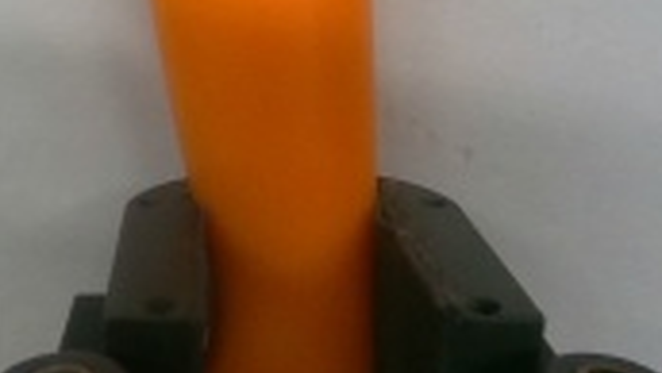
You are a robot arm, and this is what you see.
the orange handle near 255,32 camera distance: 8.0 centimetres
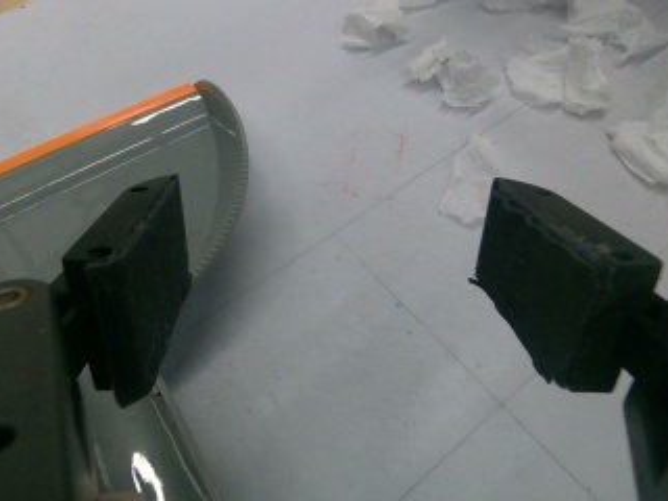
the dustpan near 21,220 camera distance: 20.5 centimetres
